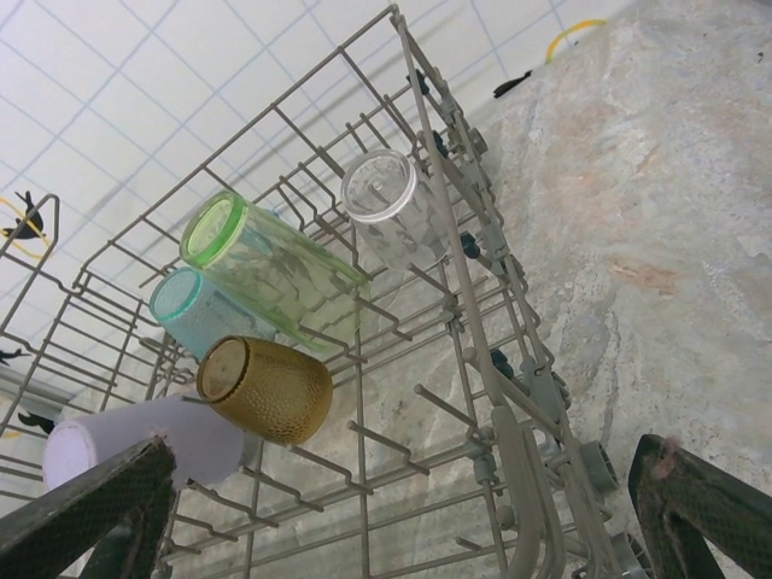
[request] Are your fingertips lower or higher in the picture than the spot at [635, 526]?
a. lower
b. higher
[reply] b. higher
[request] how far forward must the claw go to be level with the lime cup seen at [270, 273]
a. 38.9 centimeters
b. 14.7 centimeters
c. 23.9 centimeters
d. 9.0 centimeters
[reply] c. 23.9 centimeters
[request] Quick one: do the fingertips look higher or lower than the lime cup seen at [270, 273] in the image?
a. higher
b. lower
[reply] b. lower
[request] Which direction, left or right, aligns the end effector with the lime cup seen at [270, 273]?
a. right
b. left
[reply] b. left
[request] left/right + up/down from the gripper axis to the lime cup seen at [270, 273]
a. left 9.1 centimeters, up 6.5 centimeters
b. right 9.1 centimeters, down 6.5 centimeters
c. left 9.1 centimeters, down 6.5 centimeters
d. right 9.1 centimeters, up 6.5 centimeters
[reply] c. left 9.1 centimeters, down 6.5 centimeters
